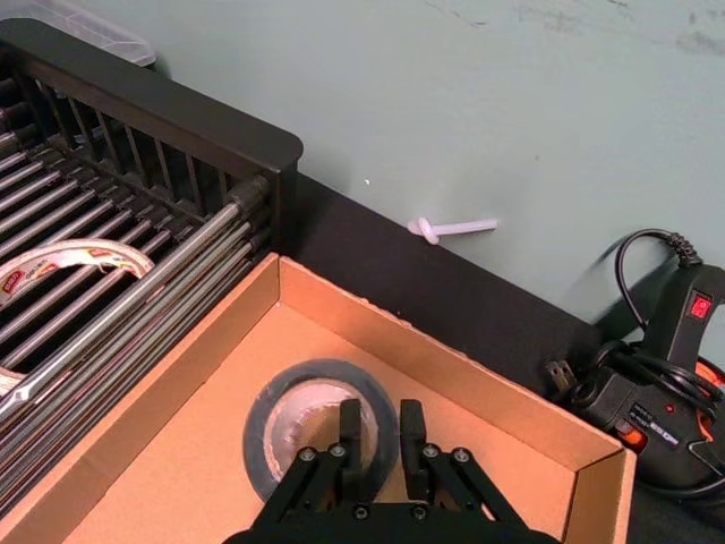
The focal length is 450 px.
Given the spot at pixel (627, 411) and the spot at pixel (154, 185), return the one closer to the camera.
The spot at pixel (627, 411)
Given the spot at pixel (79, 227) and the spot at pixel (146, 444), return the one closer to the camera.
The spot at pixel (146, 444)
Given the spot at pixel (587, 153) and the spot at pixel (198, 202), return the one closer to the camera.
The spot at pixel (587, 153)
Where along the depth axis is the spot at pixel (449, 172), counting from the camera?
0.288 m
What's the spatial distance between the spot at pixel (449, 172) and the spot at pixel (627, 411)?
0.168 m
